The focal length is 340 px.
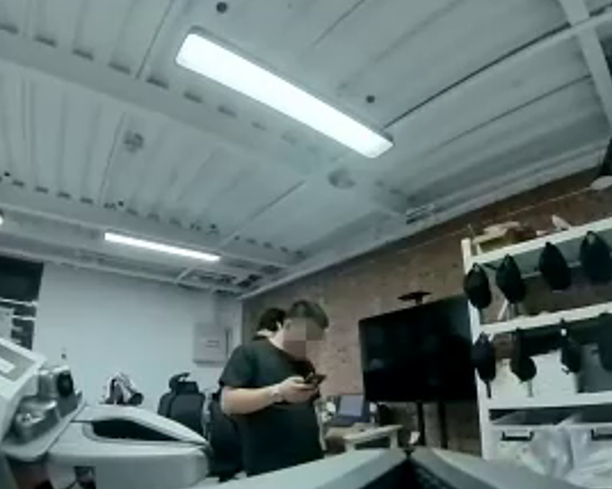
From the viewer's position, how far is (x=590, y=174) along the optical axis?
70.41 inches

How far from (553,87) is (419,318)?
1.80 meters

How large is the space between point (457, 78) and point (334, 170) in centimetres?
95.8

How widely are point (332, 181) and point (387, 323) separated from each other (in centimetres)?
114.8

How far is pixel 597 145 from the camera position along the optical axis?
1.67 m

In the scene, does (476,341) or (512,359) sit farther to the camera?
(476,341)

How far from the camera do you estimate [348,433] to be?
243.4 centimetres

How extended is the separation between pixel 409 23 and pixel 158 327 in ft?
16.92

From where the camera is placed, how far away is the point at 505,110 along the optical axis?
197.2 centimetres

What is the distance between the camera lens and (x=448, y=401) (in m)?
1.95

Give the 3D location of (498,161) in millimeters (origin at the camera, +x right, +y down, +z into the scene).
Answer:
(1532, -728, 2509)

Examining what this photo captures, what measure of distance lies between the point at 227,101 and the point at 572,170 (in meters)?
2.32

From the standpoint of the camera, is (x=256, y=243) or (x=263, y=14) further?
(x=256, y=243)

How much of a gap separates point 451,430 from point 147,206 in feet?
11.80

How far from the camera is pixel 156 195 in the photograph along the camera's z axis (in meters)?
3.47

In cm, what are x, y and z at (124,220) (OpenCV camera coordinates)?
(-198.5, -28.1, 381.8)

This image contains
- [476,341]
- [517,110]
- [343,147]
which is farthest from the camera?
[343,147]

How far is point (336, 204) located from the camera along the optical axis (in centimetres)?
348.3

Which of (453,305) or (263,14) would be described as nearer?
(263,14)

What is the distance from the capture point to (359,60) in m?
1.81

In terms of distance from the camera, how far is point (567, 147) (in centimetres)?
216.0

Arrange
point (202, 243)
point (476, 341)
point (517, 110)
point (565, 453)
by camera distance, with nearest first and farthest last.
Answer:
1. point (565, 453)
2. point (476, 341)
3. point (517, 110)
4. point (202, 243)

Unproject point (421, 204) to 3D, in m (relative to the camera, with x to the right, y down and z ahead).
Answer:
(1.072, -0.397, 3.153)
